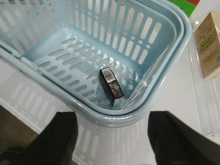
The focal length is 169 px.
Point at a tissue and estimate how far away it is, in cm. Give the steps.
Location: (111, 86)
Endpoints: (102, 69), (118, 102)
Span in pixels = sqrt((118 - 102)^2 + (102 - 69)^2) = 37 px
Actual span ≈ 7.6 cm
Depth = focal length * actual span / span in pixels = 169 * 7.6 / 37 = 34.7 cm
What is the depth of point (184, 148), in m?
0.079
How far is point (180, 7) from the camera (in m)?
0.452
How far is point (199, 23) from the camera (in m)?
0.521
